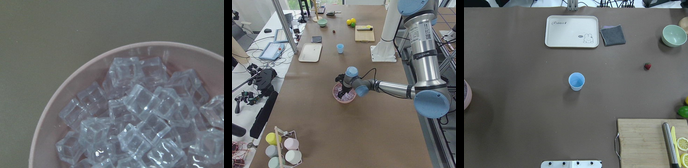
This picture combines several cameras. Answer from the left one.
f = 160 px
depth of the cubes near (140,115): 14.6 cm.
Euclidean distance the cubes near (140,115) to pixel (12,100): 19.8 cm.
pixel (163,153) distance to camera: 14.6 cm.
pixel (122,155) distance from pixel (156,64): 9.2 cm.
